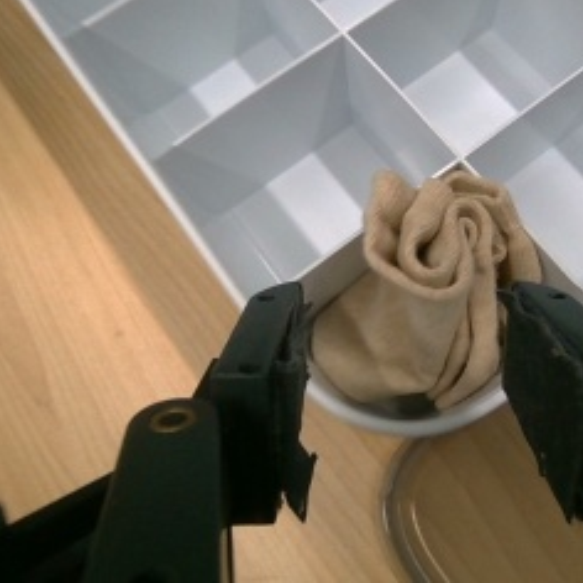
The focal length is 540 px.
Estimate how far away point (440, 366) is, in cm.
14.8
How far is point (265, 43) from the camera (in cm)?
24.8
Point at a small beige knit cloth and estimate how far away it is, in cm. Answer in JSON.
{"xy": [406, 332], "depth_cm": 15.0}
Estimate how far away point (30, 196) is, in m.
0.24
